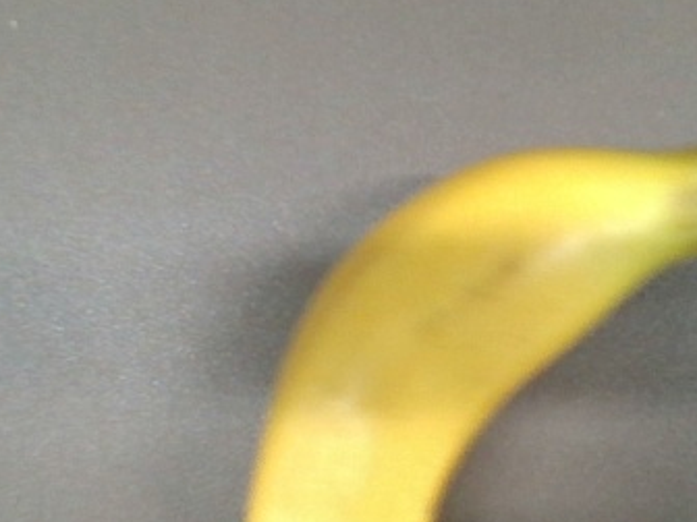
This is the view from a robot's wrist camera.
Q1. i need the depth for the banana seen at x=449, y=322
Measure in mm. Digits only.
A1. 131

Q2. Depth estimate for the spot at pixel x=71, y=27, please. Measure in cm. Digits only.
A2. 17.4

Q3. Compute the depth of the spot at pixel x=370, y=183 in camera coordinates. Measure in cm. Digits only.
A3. 16.7

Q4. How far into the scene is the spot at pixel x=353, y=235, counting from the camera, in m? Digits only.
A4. 0.166

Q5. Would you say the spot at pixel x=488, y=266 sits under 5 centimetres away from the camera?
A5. No

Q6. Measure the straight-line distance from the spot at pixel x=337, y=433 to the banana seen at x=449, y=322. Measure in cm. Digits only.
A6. 2.6

